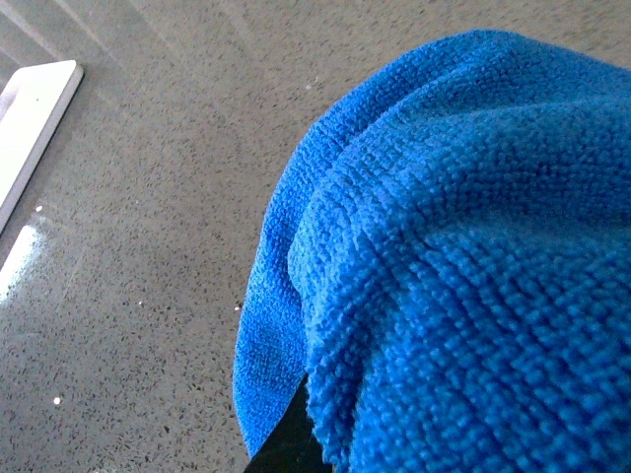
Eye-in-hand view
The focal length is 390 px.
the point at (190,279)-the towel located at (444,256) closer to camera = towel located at (444,256)
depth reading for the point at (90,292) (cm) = 27
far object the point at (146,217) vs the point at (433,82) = point at (146,217)
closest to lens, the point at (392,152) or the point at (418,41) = point at (392,152)
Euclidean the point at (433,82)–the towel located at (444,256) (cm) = 5
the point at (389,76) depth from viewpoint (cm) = 9
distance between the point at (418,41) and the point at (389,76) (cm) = 19
